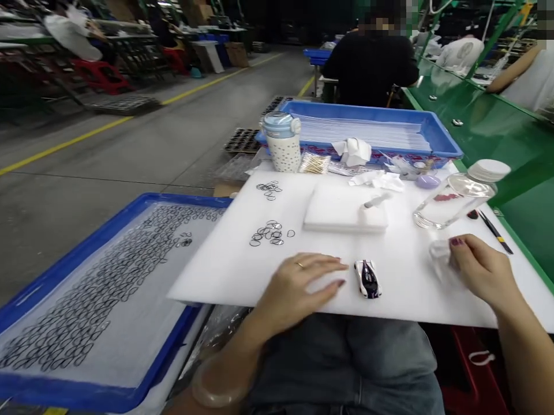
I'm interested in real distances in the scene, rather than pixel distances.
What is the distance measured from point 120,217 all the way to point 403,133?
1.004m

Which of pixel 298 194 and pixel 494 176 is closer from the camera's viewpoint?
pixel 494 176

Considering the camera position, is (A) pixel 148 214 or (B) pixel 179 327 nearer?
(B) pixel 179 327

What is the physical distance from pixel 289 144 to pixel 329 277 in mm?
367

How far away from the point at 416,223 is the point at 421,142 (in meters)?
0.470

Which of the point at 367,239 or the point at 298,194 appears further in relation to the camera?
the point at 298,194

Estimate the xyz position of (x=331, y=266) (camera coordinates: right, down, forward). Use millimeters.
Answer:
(72, 103, 232)

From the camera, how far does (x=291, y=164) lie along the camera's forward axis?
0.475 metres

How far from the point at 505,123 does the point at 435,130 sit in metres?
1.387

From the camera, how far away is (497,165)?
17.2cm

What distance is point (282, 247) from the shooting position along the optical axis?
1.088 feet

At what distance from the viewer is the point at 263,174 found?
1.627 feet

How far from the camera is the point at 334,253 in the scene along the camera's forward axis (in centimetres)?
30.1

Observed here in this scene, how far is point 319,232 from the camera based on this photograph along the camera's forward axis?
343mm

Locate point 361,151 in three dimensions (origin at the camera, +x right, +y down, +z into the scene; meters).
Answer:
(0.208, -0.187, 0.418)

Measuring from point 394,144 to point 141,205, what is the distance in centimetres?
88.8

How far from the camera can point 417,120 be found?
0.576 m

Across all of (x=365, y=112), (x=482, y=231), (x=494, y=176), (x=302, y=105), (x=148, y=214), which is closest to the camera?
(x=494, y=176)

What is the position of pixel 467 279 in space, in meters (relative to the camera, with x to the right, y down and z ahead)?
(0.239, 0.124, 0.180)

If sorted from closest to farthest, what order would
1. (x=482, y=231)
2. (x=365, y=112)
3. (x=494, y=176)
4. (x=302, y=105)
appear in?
(x=494, y=176)
(x=482, y=231)
(x=365, y=112)
(x=302, y=105)

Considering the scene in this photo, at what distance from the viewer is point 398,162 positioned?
40.9 centimetres

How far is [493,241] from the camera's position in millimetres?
259

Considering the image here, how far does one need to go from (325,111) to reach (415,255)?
723 millimetres
